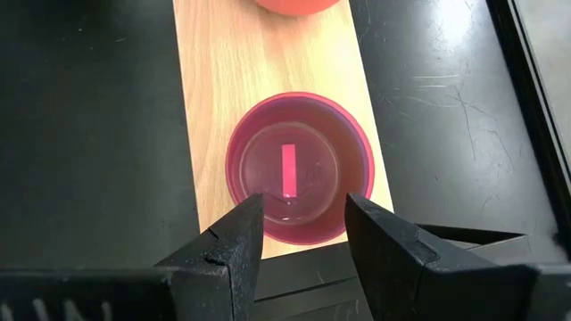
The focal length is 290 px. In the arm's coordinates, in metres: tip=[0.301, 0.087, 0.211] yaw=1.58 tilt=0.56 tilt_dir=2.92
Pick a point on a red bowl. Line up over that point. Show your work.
Red bowl: pixel (300, 154)
Spot straight below the gripper: (269, 212)
Error right in the image ≈ 0.027 m
Error up in the image ≈ 0.052 m
Image right, in the arm's axes = (cos(yaw), sin(yaw)) = (cos(1.58), sin(1.58)) = (-0.009, 1.000)
Image up, in the arm's axes = (-sin(yaw), cos(yaw)) = (-1.000, -0.009)
Move = error right × image right + error up × image up = 0.027 × (-0.009, 1.000) + 0.052 × (-1.000, -0.009) = (-0.052, 0.027) m
New position = tip + move = (0.301, 0.087) + (-0.052, 0.027) = (0.249, 0.114) m
Distance to move = √((-0.052)² + 0.027²) = 0.059 m
Lined up already (within 0.02 m)? 0.059 ≥ 0.02, so no
